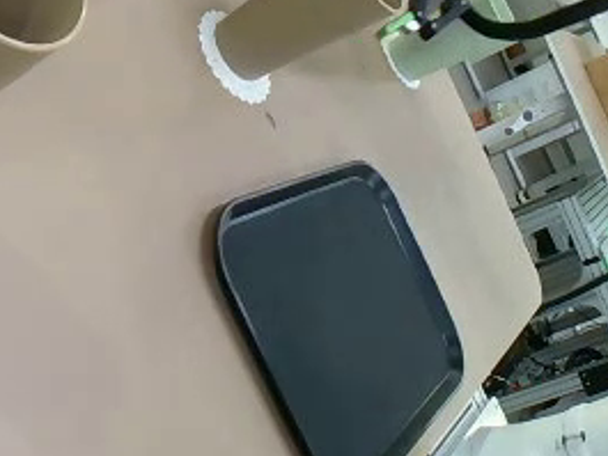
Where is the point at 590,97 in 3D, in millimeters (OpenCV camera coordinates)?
(896, -428, 2507)

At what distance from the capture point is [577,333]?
2691mm

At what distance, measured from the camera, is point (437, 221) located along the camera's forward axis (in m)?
1.01

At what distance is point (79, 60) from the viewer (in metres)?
0.59

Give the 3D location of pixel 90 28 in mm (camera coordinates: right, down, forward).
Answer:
(-165, -153, 614)

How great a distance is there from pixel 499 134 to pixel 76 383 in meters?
2.36

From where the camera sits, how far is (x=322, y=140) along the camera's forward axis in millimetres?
846

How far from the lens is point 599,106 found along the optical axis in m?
2.57

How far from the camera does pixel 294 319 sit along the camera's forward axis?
68.5 cm

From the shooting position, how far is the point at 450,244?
40.09 inches

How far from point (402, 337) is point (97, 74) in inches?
15.89

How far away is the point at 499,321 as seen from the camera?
3.465 feet

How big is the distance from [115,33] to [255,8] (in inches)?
5.63

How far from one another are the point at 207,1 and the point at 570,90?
1812mm

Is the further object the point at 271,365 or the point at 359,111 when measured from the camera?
the point at 359,111

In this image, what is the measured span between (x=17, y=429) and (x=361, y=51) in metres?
0.71

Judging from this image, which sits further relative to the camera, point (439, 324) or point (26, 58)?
point (439, 324)

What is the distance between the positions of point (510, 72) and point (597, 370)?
1.70 m

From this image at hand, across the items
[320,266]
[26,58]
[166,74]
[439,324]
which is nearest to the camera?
[26,58]

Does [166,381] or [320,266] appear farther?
[320,266]

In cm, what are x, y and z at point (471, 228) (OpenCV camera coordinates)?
(22.3, -0.1, 109.8)

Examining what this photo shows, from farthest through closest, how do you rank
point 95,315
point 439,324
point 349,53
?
point 349,53 > point 439,324 > point 95,315

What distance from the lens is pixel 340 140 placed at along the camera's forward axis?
0.89 metres
